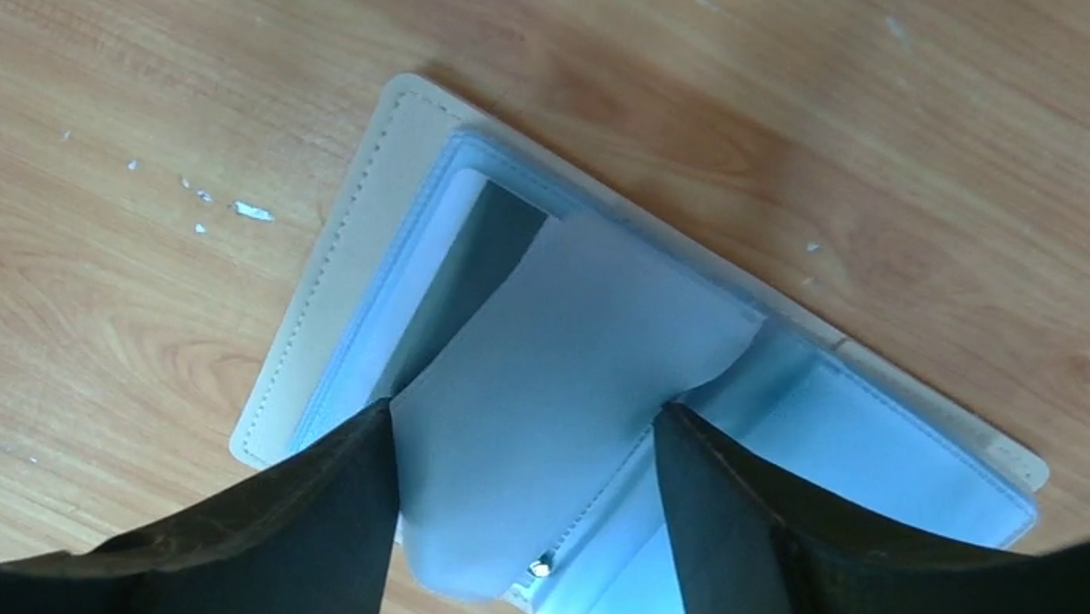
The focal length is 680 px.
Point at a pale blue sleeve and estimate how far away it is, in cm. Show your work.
Location: (556, 370)
Endpoints: (404, 540), (669, 261)
Apparent size = √((669 - 404)² + (540 - 261)²) = 385 px
True size ≈ 7.8 cm
Distance = focal length × true size / apparent size = 680 × 7.8 / 385 = 13.8 cm
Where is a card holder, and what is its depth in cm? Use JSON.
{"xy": [855, 434], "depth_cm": 14.3}
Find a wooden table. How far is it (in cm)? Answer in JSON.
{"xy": [115, 196], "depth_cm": 14.5}
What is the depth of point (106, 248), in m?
0.150
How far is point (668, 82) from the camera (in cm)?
12.5
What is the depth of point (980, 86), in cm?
11.9
